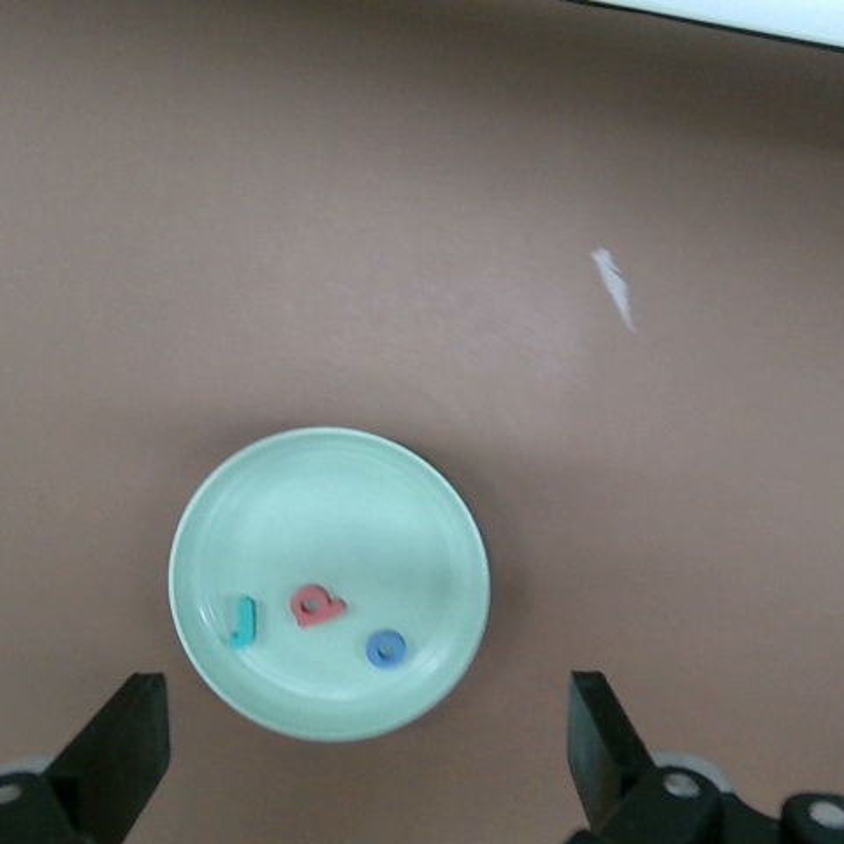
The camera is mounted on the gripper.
Is the green plate's width under 40 cm?

yep

Tell me the distance from the viewpoint to the green plate. Give it in centimeters.

43.8 cm

